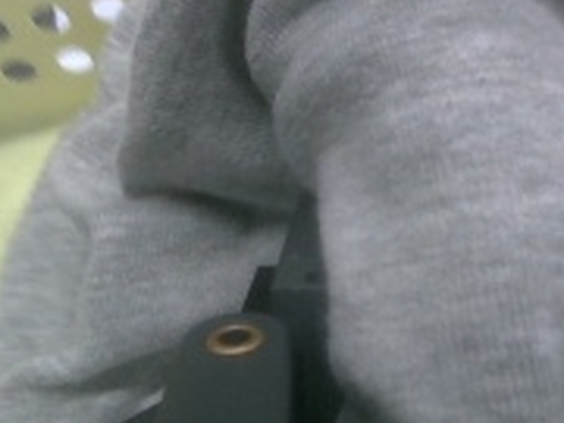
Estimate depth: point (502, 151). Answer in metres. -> 0.072 m.
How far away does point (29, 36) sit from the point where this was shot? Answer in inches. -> 7.2 in.
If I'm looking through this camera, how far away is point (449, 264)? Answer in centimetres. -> 7.2 cm.
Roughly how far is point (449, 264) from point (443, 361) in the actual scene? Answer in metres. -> 0.010 m.
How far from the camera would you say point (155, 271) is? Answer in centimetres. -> 10.2 cm.
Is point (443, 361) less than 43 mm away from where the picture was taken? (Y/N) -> N.
